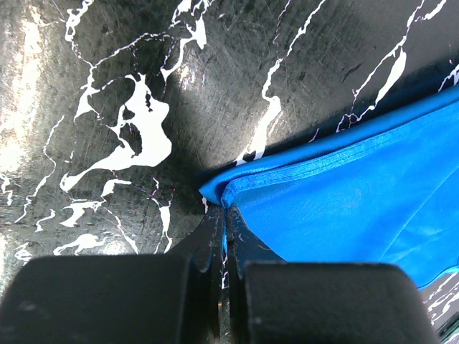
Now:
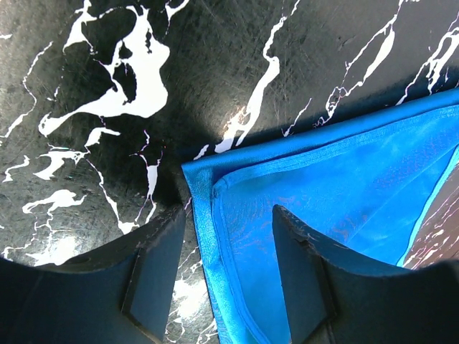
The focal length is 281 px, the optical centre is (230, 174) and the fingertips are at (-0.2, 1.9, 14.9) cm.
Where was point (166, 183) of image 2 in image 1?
[179, 220]
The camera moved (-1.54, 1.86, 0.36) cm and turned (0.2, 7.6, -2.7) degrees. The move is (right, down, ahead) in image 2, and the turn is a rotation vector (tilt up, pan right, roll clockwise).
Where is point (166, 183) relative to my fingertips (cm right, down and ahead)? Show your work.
In image 1: (179, 220)
Lens distortion: small
Without the rotation = (179, 220) rotated by (-0.2, -7.6, 2.7) degrees = (137, 219)
Shift in y = 219 - 183 = 36 px
Pixels from centre = 219 - 174 = 45 px
Depth = (focal length · move down - pixels from centre · move ahead) / shift = (281 · 1.86 - 45 · 0.36) / 36 = (522.66 - 16.2) / 36 = 506.46 / 36 = 14.1 cm
Right of the camera = (x - centre x) · depth / focal length = (166 - 230) · 14.1 / 281 = -3.2 cm
Down from the camera = (y - centre y) · depth / focal length = (183 - 174) · 14.1 / 281 = 0.5 cm
Offset = (right, down, depth) - fingertips = (-3.2, 0.5, 14.1) - (-0.2, 1.9, 14.9) = (-3.0, -1.4, -0.8) cm
Is that point where the fingertips would close? maybe
